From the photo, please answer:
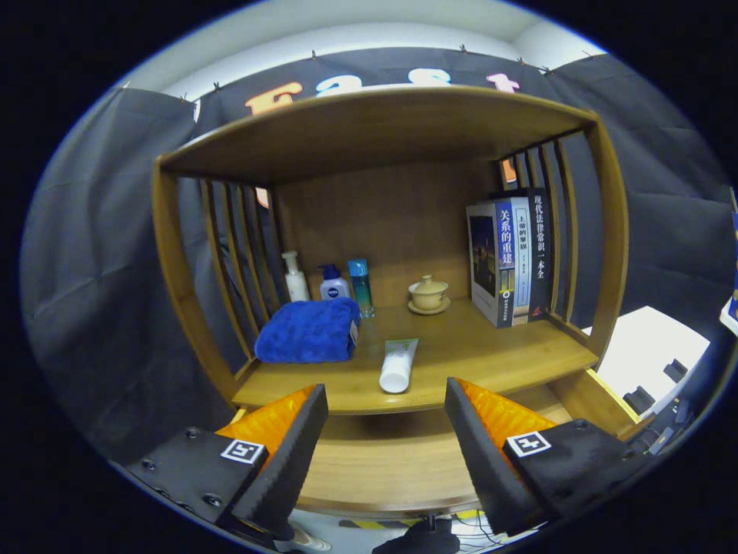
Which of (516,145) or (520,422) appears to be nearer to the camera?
(520,422)

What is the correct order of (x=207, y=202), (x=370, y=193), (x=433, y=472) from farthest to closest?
(x=370, y=193), (x=207, y=202), (x=433, y=472)

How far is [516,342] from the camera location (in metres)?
0.352

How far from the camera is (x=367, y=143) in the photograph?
0.368 meters

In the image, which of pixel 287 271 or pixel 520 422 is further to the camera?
pixel 287 271

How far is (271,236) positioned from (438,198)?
407mm

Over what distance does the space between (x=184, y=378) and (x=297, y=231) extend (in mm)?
844

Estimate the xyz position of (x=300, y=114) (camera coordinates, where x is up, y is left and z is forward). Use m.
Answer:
(0.217, 0.083, 0.226)

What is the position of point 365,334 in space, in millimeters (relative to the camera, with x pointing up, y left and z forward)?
(-130, 8, 489)

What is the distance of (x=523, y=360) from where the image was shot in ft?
0.982

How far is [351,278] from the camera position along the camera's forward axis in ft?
1.821

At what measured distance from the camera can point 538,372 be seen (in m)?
0.262

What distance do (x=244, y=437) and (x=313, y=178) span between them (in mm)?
600

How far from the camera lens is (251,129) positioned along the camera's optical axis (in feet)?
0.765

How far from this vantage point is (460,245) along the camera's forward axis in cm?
58.1

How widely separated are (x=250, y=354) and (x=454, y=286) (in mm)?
493

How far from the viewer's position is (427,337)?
43.7 centimetres

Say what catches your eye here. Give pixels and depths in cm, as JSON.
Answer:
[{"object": "pulled-out drawer", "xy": [377, 469], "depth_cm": 25.9}, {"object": "saucer", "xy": [429, 309], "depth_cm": 52.5}, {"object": "blue-capped lotion bottle", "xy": [334, 282], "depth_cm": 56.1}, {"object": "white pump bottle", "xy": [295, 277], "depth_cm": 57.2}, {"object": "folded blue towel", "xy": [308, 331], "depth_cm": 41.4}]
